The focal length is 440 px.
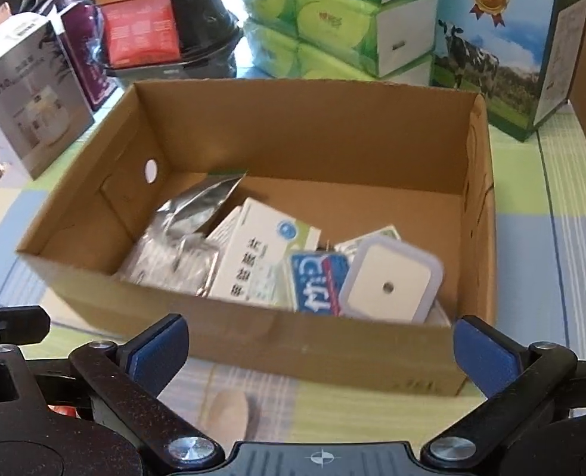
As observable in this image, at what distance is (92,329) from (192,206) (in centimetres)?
16.1

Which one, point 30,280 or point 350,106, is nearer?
point 350,106

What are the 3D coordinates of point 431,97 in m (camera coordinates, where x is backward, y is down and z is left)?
(-0.343, -0.116, -0.114)

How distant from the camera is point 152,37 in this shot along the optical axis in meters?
0.488

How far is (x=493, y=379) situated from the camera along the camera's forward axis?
0.328ft

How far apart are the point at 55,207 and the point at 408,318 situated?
28.9 centimetres

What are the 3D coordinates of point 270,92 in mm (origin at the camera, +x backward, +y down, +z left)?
(-383, -130, 21)

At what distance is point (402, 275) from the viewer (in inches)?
11.75

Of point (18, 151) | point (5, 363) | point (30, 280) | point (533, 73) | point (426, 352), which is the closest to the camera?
point (5, 363)

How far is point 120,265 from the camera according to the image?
42.8 cm

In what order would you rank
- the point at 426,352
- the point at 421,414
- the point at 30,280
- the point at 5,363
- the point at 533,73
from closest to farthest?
the point at 5,363, the point at 426,352, the point at 421,414, the point at 533,73, the point at 30,280

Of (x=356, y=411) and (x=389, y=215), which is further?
(x=389, y=215)

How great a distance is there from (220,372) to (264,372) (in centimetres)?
3.9

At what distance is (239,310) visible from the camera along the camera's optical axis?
0.250 metres

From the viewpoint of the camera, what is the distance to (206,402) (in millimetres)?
347

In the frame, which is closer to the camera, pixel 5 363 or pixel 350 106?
pixel 5 363

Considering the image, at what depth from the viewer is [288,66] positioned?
0.543 m

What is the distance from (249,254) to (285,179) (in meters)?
0.142

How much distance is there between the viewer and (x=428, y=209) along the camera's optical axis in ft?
1.393

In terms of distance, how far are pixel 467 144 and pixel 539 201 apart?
13.7 cm

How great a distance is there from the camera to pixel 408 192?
0.440 m

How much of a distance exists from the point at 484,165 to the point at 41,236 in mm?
341

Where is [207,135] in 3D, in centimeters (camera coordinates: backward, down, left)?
(-44.7, -10.5, 9.0)
